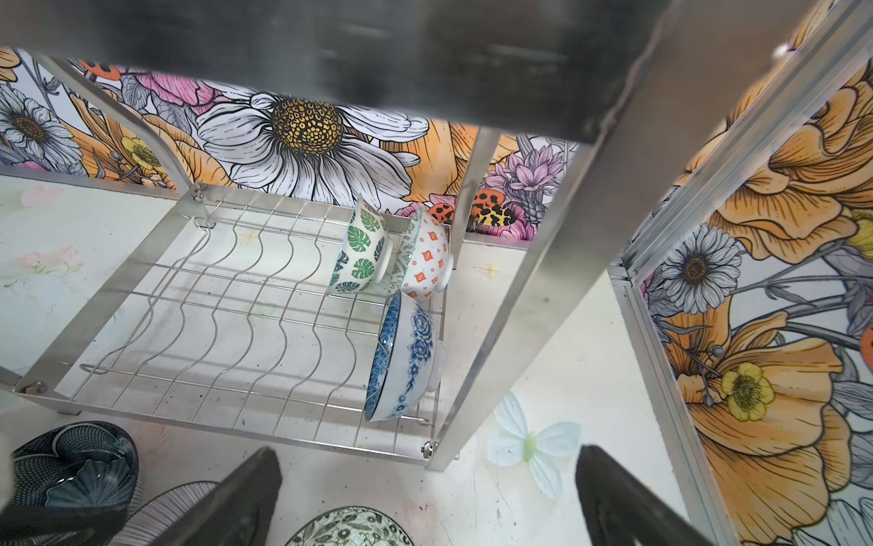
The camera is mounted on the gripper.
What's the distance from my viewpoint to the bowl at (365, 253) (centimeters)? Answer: 32.6 centimeters
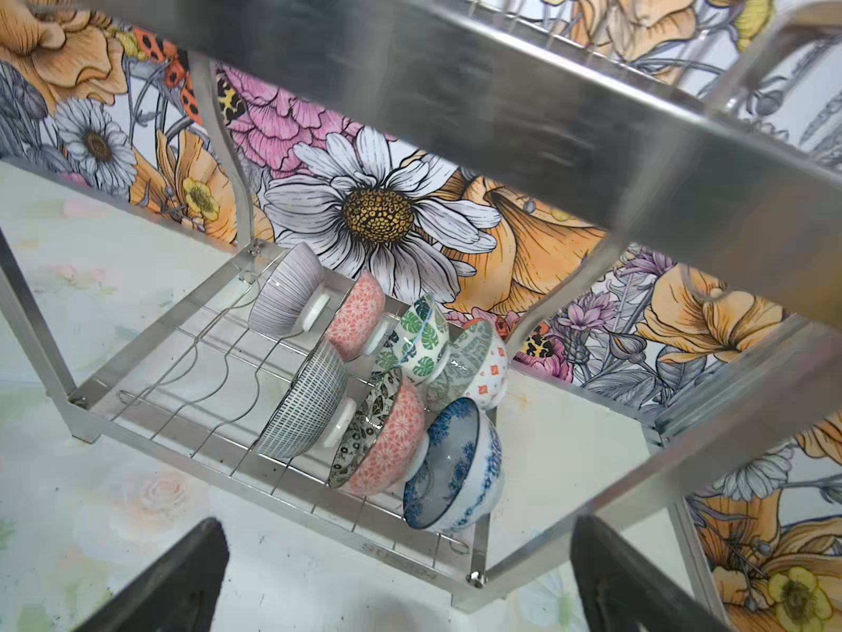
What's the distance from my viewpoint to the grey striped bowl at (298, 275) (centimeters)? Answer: 37.6 centimeters
